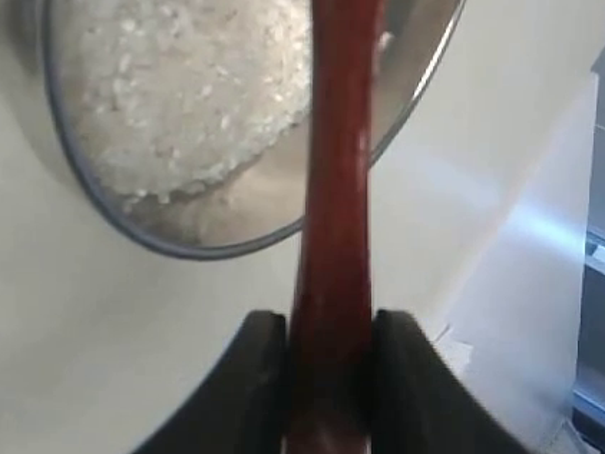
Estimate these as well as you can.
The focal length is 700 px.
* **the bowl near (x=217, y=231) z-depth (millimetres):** 171
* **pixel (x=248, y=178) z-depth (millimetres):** 193
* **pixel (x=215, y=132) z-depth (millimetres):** 178
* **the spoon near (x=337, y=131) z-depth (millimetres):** 95
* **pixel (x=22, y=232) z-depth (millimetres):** 206
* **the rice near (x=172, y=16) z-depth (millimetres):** 156
